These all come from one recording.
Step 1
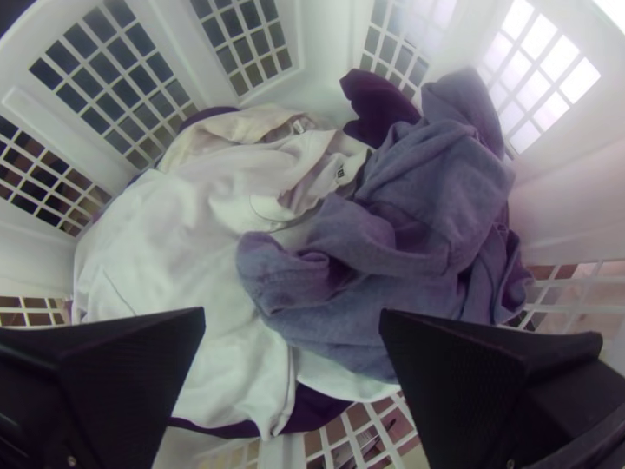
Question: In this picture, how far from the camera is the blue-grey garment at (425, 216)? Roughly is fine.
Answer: 6 in.

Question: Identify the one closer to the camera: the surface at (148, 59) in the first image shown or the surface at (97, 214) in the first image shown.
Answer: The surface at (148, 59) in the first image shown.

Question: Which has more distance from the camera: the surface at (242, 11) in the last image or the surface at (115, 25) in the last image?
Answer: The surface at (242, 11) in the last image.

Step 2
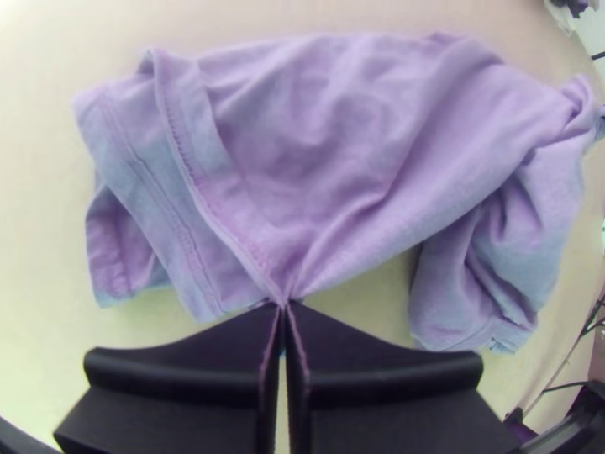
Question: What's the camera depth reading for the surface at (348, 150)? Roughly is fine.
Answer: 5 in.

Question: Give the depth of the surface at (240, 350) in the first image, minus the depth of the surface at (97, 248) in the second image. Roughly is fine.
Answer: 3 in.

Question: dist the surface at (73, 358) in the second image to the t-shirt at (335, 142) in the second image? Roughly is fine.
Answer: 8 in.

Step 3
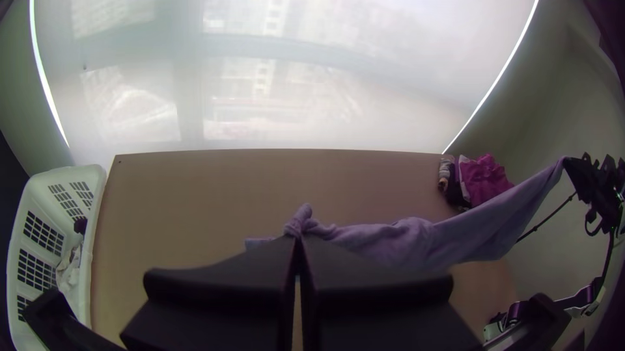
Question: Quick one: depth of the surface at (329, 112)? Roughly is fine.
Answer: 31 in.

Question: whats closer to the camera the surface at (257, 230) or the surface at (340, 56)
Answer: The surface at (257, 230).

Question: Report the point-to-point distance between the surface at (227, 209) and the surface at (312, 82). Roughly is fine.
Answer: 19 in.

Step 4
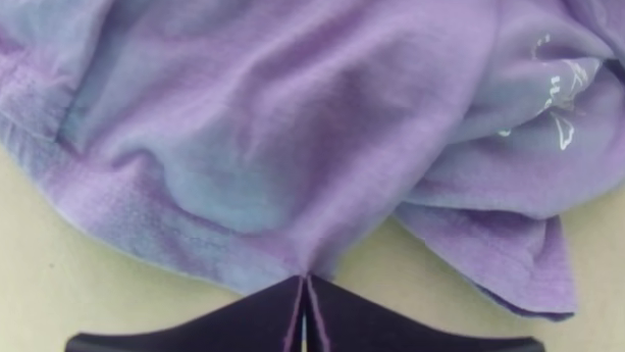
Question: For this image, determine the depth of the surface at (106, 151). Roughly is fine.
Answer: 5 in.

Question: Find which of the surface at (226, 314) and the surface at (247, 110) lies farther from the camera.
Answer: The surface at (247, 110).

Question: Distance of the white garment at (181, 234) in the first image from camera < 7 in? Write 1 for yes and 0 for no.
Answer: 0

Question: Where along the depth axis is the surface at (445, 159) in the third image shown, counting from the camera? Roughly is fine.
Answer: 29 in.

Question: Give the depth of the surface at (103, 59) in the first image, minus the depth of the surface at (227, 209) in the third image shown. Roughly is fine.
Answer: -10 in.

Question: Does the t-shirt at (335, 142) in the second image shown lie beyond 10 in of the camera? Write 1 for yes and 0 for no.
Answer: 0

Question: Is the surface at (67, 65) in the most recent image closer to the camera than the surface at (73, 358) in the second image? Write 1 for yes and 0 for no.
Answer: 1

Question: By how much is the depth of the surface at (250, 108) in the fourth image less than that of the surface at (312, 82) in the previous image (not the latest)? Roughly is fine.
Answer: 22 in.

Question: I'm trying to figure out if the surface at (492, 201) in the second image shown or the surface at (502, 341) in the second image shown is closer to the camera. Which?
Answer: The surface at (492, 201) in the second image shown.

